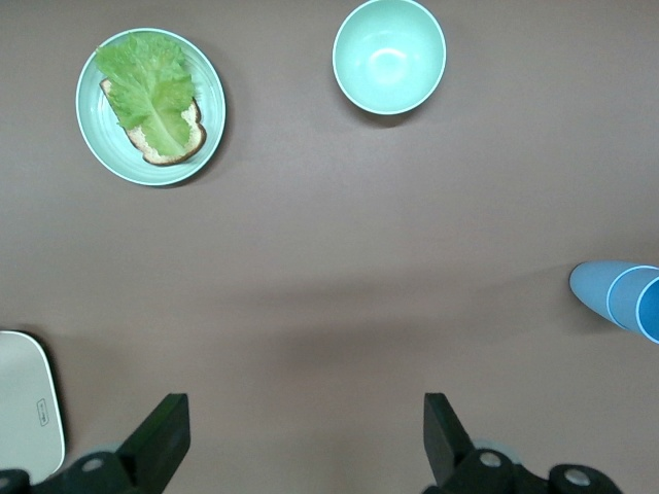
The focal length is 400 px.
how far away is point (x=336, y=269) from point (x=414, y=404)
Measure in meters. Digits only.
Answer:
0.232
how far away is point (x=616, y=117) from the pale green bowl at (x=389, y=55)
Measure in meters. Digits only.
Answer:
0.307
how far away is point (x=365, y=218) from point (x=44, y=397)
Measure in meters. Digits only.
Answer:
0.539
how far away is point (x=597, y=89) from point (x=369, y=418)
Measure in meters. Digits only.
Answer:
0.546
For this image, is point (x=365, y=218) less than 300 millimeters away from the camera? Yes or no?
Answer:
No.
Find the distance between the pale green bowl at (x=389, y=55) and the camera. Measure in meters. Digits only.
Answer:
0.510
